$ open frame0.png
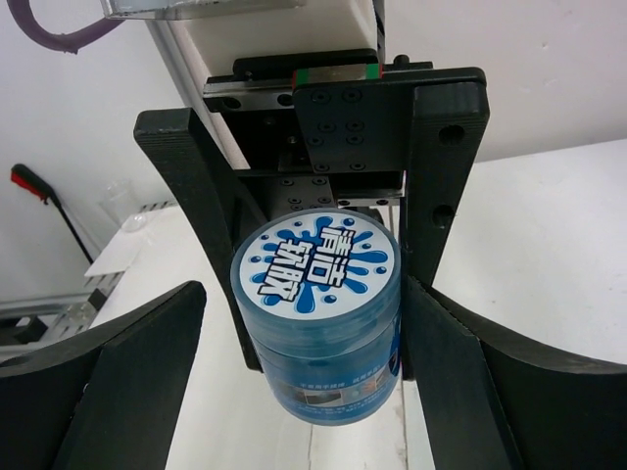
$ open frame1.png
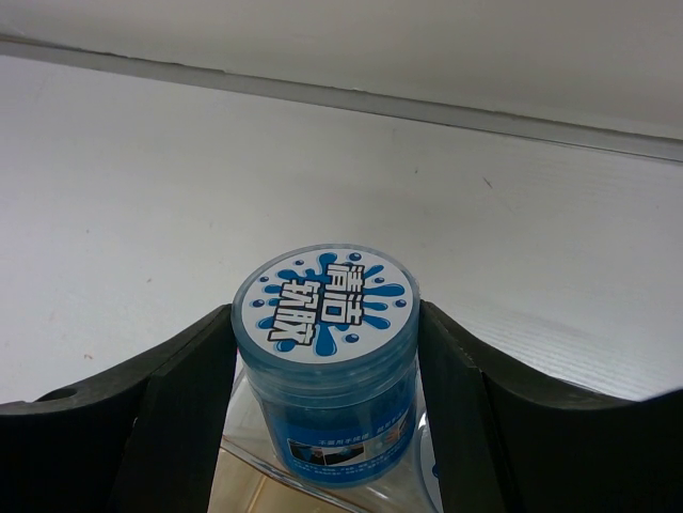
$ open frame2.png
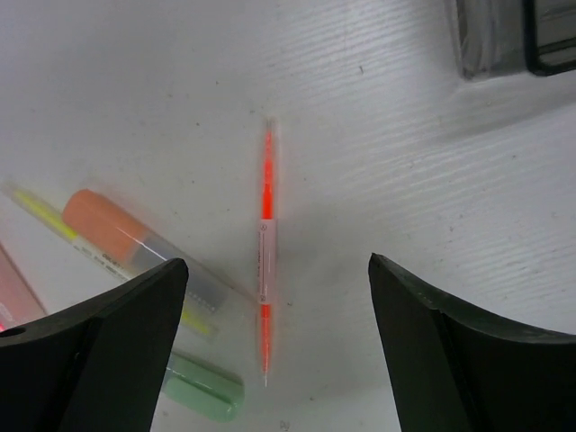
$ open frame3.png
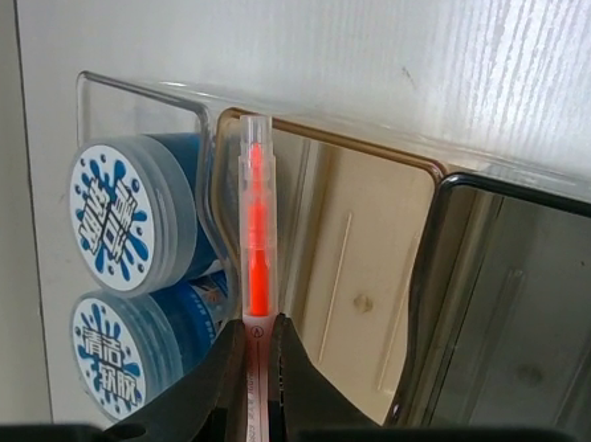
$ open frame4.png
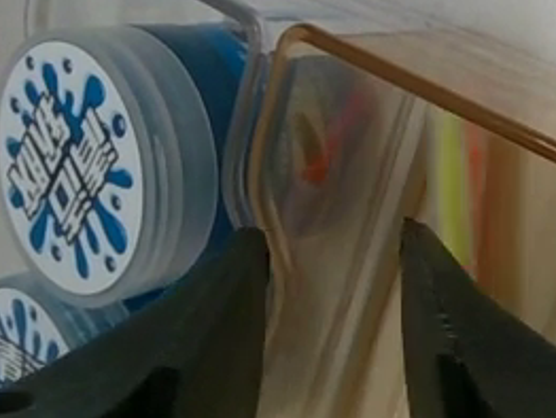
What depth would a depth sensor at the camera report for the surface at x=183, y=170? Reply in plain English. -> About 179 millimetres.
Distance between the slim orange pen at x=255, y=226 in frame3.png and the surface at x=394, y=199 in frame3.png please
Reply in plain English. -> Best guess: 101 millimetres.
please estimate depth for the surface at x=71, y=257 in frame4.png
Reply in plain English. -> Maybe 199 millimetres.
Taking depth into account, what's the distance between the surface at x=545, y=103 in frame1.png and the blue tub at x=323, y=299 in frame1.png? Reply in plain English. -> approx 227 millimetres
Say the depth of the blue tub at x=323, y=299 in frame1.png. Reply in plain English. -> It's 126 millimetres away.
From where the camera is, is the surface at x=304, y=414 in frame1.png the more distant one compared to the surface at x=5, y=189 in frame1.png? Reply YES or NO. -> NO
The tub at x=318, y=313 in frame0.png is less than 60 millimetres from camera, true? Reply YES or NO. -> NO
